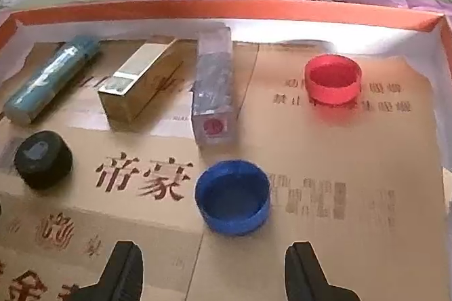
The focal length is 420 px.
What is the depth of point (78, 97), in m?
0.248
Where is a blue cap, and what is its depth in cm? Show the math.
Pixel: (233, 189)
Endpoints: (232, 160), (232, 235)
Size in pixels = 235 - 160 = 75 px
True size ~ 3.2 cm
Distance from the camera = focal length * true size / size in pixels = 420 * 3.2 / 75 = 17.9 cm
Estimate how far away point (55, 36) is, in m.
0.291
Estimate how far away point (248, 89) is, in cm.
22.7
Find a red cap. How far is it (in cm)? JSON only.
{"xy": [331, 76], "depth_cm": 21.5}
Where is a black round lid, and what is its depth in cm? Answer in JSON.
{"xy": [41, 161], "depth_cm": 19.5}
